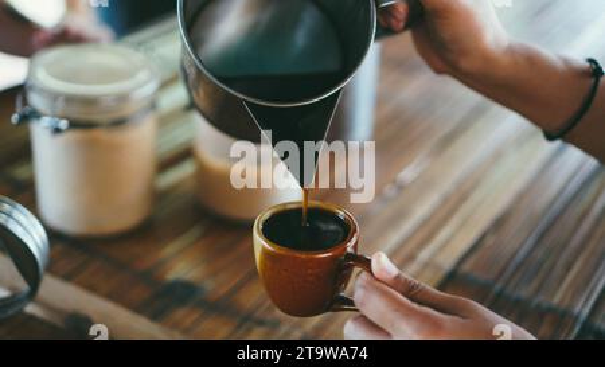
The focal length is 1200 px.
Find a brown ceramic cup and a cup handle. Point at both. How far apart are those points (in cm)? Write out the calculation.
Brown ceramic cup: at (308, 268), depth ~ 72.1 cm
Cup handle: at (351, 264), depth ~ 72.6 cm
Gap in the image plane ~ 2.6 cm
Depth gap = 72.6 - 72.1 = 0.5 cm
Total distance = sqrt(gap in the image plane**2 + depth gap**2) = sqrt(2.6**2 + 0.5**2) = 2.6 cm
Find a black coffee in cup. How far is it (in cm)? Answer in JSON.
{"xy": [308, 233], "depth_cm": 76.4}
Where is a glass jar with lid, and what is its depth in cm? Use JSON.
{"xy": [92, 137], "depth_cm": 93.9}
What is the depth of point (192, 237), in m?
0.991
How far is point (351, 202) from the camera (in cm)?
103.6
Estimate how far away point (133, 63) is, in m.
0.973
